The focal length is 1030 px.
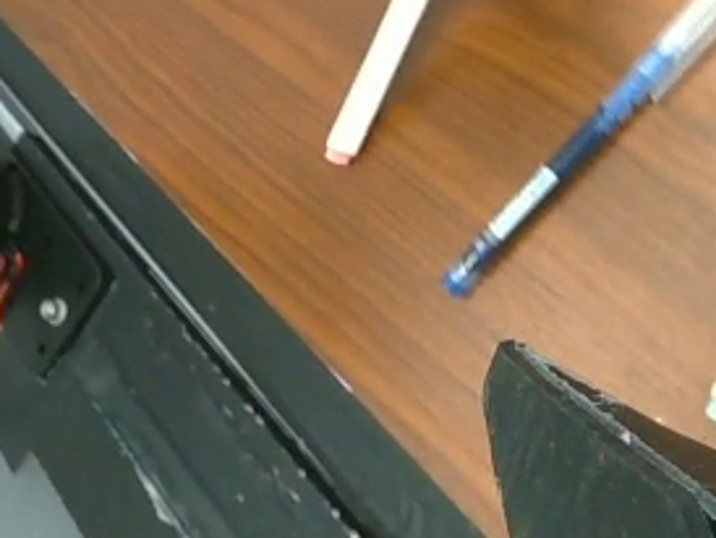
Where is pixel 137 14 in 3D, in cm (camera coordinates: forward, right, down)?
(53.6, -11.8, -13.6)

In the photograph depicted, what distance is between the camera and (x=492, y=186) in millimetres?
395

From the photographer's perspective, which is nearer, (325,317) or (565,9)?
(565,9)

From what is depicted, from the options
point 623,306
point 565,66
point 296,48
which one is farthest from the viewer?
point 296,48

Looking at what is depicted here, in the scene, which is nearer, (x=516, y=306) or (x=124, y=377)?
(x=516, y=306)

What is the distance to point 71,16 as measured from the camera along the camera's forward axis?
1.869ft

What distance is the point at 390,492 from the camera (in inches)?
15.56

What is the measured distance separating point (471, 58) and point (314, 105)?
0.252ft

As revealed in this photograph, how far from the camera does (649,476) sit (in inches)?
4.03

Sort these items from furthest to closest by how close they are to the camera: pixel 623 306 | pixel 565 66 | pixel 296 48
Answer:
pixel 296 48 > pixel 565 66 > pixel 623 306

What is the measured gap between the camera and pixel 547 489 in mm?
125

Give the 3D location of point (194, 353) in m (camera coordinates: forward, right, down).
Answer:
(0.463, -0.075, 0.038)

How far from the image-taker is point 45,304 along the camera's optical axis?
1.709ft

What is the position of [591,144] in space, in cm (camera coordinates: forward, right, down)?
(36.8, 8.0, -4.3)

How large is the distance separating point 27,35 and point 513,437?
52.9cm

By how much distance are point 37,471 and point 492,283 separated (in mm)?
258

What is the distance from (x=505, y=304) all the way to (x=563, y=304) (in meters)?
0.022

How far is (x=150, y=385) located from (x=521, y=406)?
36.0 cm

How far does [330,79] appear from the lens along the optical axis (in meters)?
0.449

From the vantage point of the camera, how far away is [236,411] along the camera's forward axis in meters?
0.443

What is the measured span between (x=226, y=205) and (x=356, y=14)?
104 millimetres

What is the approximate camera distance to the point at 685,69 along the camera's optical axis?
0.359 m

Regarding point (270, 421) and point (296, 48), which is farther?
point (296, 48)
